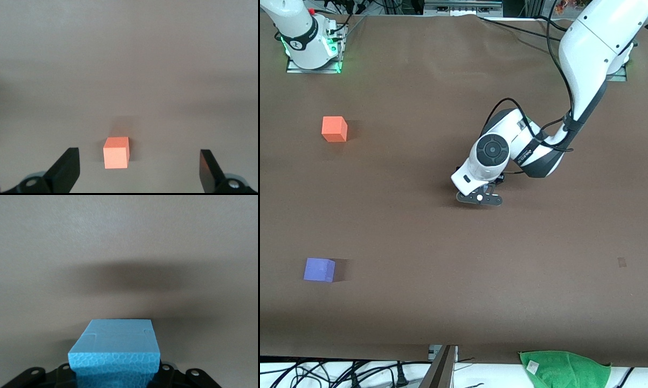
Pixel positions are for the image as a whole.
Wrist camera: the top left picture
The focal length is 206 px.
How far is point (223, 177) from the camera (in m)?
0.113
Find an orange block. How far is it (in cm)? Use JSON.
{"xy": [115, 152], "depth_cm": 54.1}
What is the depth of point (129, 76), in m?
0.553
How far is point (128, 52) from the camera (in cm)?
53.8
